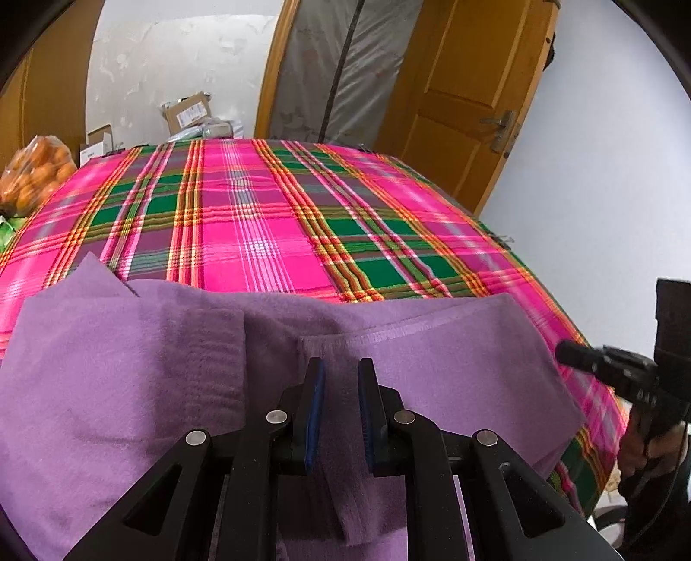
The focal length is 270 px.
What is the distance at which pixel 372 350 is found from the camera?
0.464 feet

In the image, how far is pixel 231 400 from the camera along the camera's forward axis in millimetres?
101

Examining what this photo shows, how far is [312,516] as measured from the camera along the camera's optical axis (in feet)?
0.276

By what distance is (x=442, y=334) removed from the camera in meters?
0.163

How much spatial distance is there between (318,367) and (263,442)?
1.81 inches

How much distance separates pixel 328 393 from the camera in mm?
121

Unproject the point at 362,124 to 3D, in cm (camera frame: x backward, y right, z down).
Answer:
(-149.1, 12.0, -114.3)

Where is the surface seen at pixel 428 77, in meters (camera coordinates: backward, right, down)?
(-1.015, 0.454, -1.178)

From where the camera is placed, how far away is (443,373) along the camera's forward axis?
0.144 m

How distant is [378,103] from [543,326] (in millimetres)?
1744

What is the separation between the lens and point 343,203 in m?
0.318

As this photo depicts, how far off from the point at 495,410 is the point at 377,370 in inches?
3.32

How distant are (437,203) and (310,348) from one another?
389 millimetres

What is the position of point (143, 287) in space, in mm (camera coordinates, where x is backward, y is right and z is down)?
(-129, -122, -6)

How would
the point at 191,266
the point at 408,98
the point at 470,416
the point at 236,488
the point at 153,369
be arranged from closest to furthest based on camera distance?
the point at 236,488, the point at 153,369, the point at 470,416, the point at 191,266, the point at 408,98

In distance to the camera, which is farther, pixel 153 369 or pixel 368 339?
pixel 368 339

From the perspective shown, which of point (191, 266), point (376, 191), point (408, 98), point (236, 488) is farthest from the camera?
point (408, 98)

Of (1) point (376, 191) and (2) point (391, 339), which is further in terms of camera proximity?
(1) point (376, 191)

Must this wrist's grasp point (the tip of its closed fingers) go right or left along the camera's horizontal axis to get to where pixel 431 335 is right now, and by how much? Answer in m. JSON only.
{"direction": "right", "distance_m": 0.055}

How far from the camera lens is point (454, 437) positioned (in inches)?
2.82

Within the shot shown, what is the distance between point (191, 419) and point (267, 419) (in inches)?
1.66

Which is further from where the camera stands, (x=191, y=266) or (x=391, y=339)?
(x=191, y=266)

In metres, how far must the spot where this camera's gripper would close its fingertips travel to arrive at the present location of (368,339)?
0.023

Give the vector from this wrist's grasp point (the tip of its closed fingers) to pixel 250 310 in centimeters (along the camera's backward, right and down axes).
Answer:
(-1.1, -5.1, -2.7)

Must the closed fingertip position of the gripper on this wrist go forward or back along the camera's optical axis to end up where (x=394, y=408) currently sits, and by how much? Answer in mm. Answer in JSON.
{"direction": "back", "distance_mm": 46}

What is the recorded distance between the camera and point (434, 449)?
64 millimetres

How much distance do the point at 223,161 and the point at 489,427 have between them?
18.18 inches
